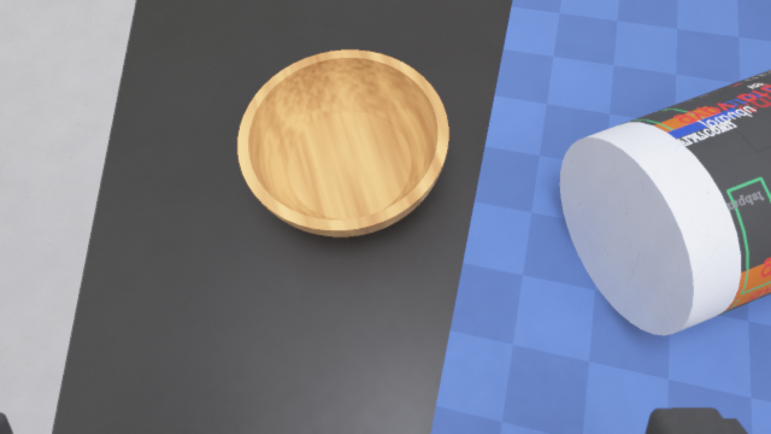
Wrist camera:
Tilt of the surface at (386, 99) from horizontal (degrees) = 57 deg
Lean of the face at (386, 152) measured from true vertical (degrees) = 90 deg
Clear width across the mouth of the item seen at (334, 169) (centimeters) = 7.4 cm
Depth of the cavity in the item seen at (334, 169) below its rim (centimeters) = 2.3 cm
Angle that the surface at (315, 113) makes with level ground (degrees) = 49 deg
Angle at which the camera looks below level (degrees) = 66 deg
